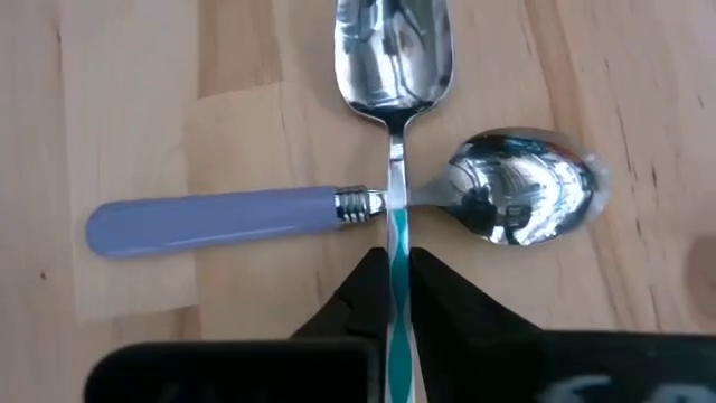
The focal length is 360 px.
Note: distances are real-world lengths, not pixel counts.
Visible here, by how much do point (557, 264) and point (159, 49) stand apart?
146 mm

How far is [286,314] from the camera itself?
11.0 centimetres

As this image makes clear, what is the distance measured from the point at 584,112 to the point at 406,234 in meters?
0.065

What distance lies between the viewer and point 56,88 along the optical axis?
4.96 inches

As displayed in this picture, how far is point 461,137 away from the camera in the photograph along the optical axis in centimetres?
11.1

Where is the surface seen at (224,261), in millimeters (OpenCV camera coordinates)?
(-44, 18, 113)

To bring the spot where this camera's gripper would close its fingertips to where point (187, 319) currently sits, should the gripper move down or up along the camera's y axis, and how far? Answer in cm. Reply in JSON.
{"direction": "down", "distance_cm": 1.8}

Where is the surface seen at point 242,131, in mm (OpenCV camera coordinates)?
(-40, -23, 118)

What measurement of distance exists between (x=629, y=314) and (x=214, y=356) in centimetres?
11.2

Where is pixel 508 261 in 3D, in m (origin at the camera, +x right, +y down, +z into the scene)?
(0.042, 0.017, 0.106)

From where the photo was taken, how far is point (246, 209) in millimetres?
107

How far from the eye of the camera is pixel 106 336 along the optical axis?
0.376 ft

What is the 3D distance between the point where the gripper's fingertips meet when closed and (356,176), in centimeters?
3.0

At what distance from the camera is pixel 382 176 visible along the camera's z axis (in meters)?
0.112

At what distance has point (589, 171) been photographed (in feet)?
0.324

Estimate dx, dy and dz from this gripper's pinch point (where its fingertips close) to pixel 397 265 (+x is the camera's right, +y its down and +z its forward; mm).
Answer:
(-1, -1, -9)

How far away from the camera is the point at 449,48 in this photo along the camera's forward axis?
108mm

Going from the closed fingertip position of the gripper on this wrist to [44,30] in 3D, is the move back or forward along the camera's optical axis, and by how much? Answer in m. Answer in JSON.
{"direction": "forward", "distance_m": 0.020}

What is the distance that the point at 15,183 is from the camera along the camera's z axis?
4.87 inches

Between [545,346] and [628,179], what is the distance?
9.3cm

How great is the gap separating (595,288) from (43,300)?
6.79 inches
